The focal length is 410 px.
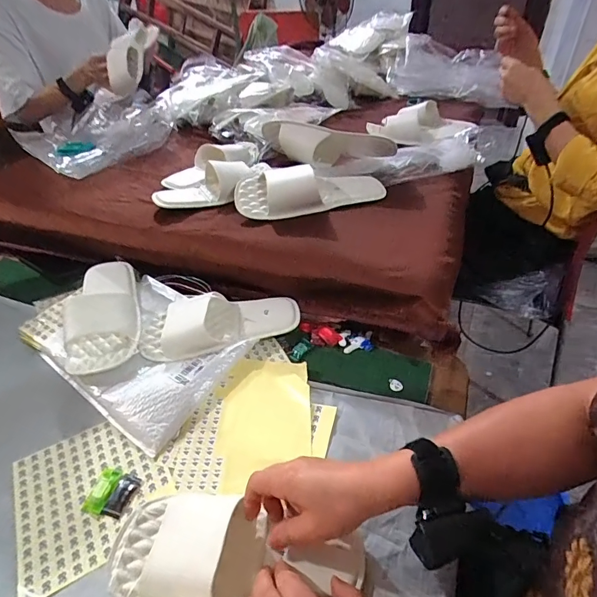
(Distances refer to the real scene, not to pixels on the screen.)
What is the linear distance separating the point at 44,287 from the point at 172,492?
516 mm

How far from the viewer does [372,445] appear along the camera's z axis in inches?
18.99

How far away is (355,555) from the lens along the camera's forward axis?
15.26 inches

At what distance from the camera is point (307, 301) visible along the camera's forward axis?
0.623 metres

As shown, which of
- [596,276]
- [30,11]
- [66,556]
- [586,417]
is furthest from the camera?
[596,276]

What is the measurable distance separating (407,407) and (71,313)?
480 millimetres

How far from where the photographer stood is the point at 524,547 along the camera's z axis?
16.74 inches

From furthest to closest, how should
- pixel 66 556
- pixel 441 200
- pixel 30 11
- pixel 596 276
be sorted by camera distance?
pixel 596 276
pixel 30 11
pixel 441 200
pixel 66 556

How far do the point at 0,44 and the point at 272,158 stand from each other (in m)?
0.817

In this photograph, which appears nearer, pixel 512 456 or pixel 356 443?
pixel 512 456

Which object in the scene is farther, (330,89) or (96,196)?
(330,89)

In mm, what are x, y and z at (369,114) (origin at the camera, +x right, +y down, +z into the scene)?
(200, -522, 1162)

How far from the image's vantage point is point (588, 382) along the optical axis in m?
0.377

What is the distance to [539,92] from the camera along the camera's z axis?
32.92 inches

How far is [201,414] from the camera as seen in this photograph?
52.9 cm

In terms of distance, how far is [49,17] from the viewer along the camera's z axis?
3.726 ft

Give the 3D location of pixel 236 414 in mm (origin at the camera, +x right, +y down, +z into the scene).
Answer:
(-80, 149, 523)

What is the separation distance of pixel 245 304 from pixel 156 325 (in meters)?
0.138

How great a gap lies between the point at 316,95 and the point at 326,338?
0.811 meters

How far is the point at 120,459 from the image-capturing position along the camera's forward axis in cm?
48.4

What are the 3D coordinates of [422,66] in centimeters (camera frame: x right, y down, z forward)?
(38.1, -71.3, 125.9)

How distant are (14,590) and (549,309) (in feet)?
3.616

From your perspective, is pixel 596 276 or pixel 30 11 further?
pixel 596 276
